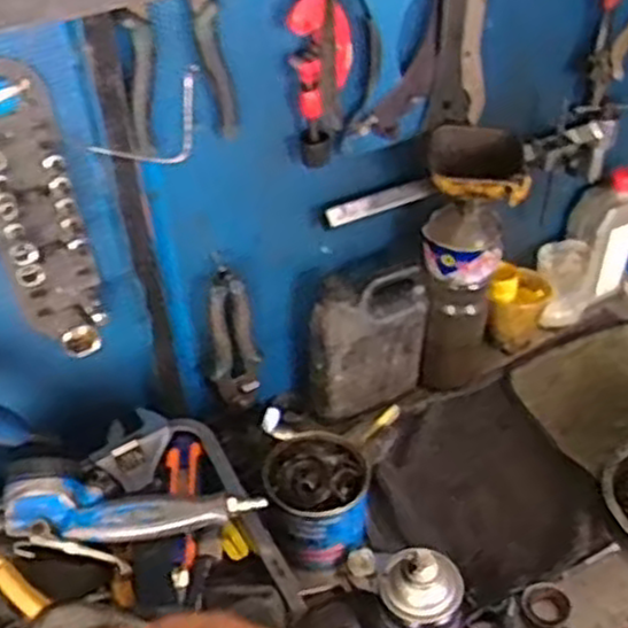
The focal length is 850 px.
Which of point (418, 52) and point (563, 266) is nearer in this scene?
point (418, 52)

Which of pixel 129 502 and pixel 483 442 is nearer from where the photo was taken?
pixel 129 502

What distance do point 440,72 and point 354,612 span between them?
0.502 m

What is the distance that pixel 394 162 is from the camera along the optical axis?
853 millimetres

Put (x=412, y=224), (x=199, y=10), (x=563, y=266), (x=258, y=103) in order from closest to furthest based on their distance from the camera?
1. (x=199, y=10)
2. (x=258, y=103)
3. (x=412, y=224)
4. (x=563, y=266)

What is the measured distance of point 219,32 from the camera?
68.6 cm

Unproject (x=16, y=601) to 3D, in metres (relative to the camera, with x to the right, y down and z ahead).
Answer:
(-0.227, 0.220, 0.653)

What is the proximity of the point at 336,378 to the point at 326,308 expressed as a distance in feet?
0.291

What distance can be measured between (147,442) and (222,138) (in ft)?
0.940

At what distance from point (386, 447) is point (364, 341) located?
12.1 cm

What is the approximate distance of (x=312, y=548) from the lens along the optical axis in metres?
0.825

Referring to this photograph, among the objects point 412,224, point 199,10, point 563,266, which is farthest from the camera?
point 563,266

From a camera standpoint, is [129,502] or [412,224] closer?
[129,502]

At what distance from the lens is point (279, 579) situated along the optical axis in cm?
70.0

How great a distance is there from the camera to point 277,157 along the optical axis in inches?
30.99

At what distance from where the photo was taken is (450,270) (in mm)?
881

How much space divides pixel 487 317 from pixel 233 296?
0.319 m

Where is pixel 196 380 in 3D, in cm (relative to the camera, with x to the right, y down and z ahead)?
(-12.1, 6.9, 88.1)

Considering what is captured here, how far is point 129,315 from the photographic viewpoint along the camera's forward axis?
2.581 feet

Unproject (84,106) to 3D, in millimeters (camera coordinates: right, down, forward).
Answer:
(-177, -160, 665)

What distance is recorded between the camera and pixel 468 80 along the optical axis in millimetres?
862

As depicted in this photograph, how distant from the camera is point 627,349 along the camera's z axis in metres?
1.051

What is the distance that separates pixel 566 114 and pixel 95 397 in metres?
0.594
